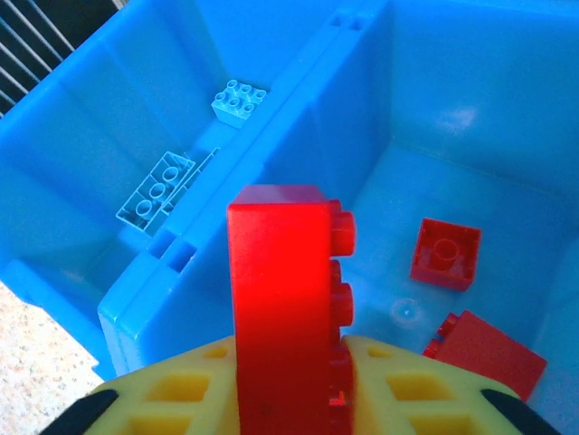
[INFO] distance from camera to the spot at pixel 494,314: 19.4 cm.
[INFO] the spot at pixel 163,394 → the spot at pixel 194,236 length: 6.8 cm.
[INFO] the spot at pixel 456,98 z distance from camera: 19.9 cm.
[INFO] depth excess of the spot at pixel 23,72 over the spot at pixel 163,394: 32.1 cm.
[INFO] measured depth of the spot at pixel 550,72: 16.0 cm.
[INFO] d(the spot at pixel 559,212, the spot at pixel 23,72): 51.9 cm.
